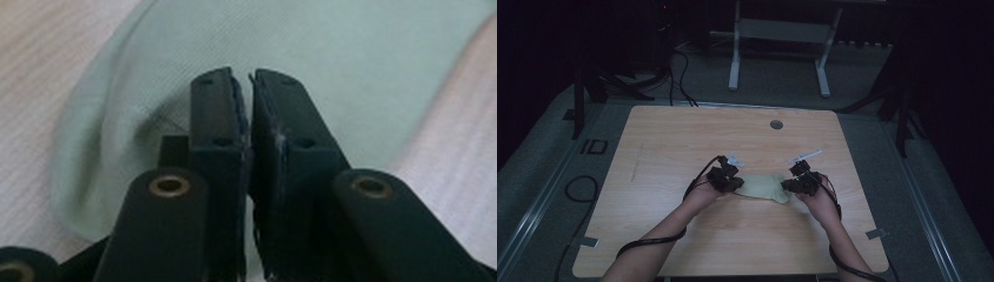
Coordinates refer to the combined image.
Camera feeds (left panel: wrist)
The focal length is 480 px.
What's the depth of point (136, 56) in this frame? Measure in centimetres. Depth: 11.6 centimetres.
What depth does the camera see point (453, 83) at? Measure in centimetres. About 15.2 centimetres.
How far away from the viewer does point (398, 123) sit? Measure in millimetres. Looks like 143 millimetres.
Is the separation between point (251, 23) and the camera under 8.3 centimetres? no
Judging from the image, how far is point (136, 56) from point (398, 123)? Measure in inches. Around 3.0 inches.
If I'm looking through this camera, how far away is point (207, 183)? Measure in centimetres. Point (207, 183) sits about 7.9 centimetres away.
